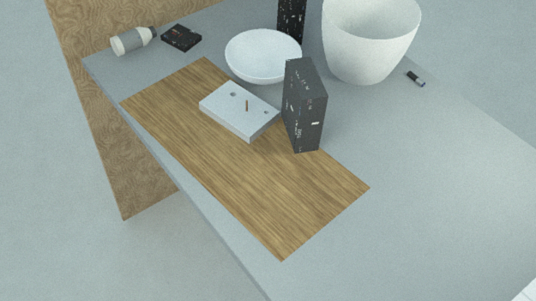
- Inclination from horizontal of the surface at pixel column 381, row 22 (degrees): 77
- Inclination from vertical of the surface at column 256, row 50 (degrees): 57
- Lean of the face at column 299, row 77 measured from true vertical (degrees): 90
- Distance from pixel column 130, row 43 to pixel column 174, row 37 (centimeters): 11.5
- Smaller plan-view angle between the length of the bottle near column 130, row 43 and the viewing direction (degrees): 50
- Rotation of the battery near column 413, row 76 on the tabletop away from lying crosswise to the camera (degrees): 56
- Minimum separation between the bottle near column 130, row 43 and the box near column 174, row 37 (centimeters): 0.9
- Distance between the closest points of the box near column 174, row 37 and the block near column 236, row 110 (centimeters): 17.1
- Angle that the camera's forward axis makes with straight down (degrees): 40
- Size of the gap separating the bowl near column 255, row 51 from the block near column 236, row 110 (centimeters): 1.6
